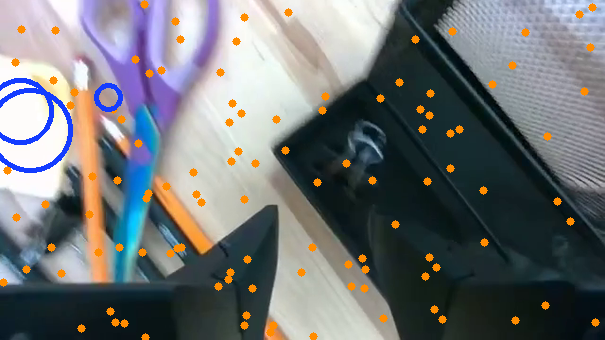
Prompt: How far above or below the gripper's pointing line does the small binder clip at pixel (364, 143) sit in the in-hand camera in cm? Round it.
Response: up 1 cm

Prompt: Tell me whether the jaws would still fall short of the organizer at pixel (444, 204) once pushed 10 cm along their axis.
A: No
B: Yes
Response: A

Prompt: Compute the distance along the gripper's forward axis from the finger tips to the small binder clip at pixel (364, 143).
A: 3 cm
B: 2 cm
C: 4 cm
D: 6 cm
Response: D

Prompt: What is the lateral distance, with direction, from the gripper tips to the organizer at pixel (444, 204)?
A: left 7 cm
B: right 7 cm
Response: B

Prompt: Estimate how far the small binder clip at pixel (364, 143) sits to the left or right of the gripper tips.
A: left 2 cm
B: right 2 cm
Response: B

